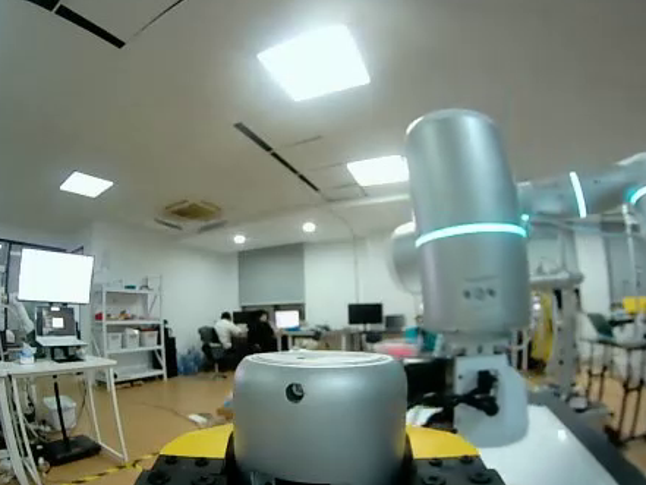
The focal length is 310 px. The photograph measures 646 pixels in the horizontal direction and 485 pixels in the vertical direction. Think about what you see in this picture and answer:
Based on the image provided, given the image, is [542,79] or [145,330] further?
[145,330]

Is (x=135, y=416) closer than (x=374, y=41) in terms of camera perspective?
No

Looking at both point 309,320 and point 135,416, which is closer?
point 135,416

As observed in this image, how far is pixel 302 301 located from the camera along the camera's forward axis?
5.443 meters

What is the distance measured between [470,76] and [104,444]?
12.701 ft

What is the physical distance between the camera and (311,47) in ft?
5.433

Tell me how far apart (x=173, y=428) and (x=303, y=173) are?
3.004 metres

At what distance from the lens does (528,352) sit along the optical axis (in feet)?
12.466

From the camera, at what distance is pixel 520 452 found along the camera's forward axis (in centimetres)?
34.7

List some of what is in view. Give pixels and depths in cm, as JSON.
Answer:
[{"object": "probe", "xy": [318, 475], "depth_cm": 5.9}]

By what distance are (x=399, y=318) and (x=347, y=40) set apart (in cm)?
395.3

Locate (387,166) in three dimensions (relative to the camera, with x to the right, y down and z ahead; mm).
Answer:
(715, -874, 3388)

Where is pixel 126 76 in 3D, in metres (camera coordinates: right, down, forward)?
(-1.394, -1.279, 1.693)

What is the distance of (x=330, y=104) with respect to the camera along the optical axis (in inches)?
93.90

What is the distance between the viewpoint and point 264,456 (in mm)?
64

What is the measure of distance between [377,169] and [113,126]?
276.8cm

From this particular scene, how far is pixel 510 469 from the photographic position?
0.994ft

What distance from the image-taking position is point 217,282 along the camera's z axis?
18.957 feet
